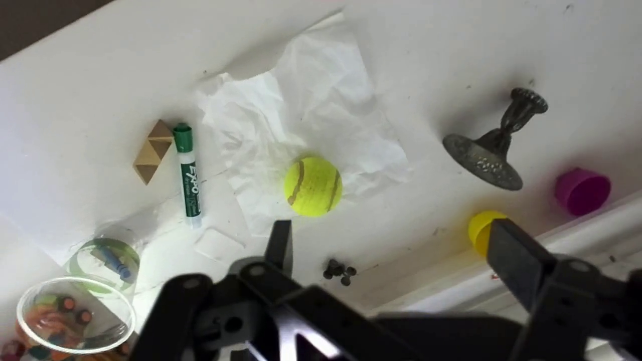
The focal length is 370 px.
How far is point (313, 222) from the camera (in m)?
0.451
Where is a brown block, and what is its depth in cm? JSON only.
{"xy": [153, 151], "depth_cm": 35.8}
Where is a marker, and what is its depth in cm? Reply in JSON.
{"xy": [188, 175], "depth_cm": 38.0}
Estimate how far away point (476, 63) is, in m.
0.387
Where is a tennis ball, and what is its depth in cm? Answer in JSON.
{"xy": [313, 187], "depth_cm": 36.4}
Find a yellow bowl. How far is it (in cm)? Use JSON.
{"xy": [482, 227], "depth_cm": 45.8}
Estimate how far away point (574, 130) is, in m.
0.446
